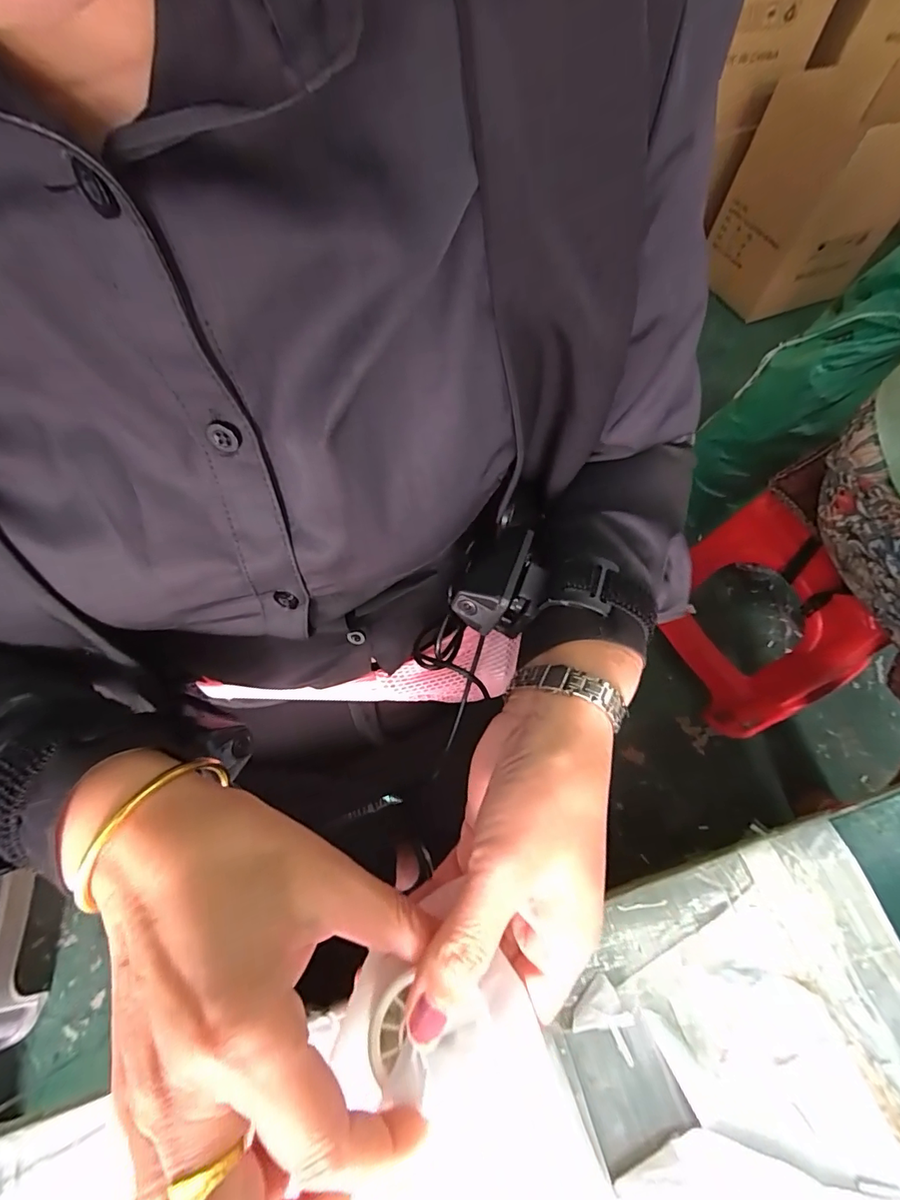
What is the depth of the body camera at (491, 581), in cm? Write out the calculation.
Opposite edges: (508, 528), (508, 637)
Physical size: about 6.2 cm
Size in the image = 637 - 528 = 109 px
Focal length: about 490 px
Distance from the camera = focal length * physical size / size in the image = 490 * 6.2 / 109 = 27.9 cm
